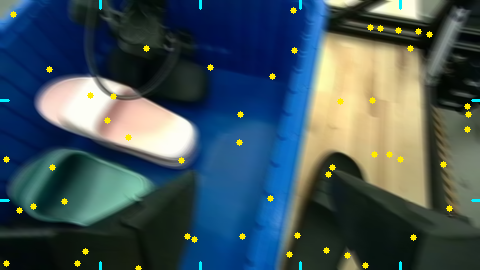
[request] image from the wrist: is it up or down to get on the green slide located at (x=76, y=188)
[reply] down
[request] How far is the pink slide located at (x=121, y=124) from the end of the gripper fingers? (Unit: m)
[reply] 0.356 meters
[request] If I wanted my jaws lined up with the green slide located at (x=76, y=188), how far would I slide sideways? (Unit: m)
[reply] left 0.249 meters
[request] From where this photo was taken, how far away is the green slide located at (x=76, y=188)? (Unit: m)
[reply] 0.344 meters
